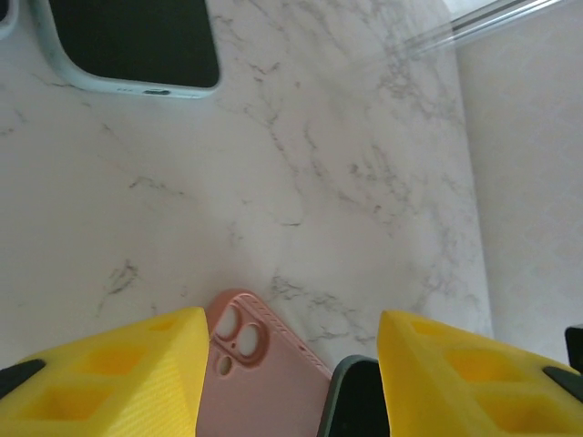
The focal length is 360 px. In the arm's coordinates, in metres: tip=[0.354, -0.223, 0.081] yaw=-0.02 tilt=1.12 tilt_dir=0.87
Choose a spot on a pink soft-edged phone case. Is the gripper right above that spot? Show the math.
Pink soft-edged phone case: at (270, 395)
Going straight down, the gripper lands at: (151, 320)
Offset right in the image ≈ 0.069 m
Offset up in the image ≈ -0.037 m
Image right, in the arm's axes = (cos(yaw), sin(yaw)) = (cos(-0.02), sin(-0.02)) = (1.000, -0.020)
Image up, in the arm's axes = (-sin(yaw), cos(yaw)) = (0.020, 1.000)
Move = offset right × image right + offset up × image up = 0.069 × (1.000, -0.020) + (-0.037) × (0.020, 1.000) = (0.068, -0.038) m
Target = tip + move = (0.354, -0.223) + (0.068, -0.038) = (0.422, -0.261) m
Distance to move = √(0.068² + (-0.038)²) = 0.078 m
Lined up (within 0.02 m)? 0.078 ≥ 0.02, so no
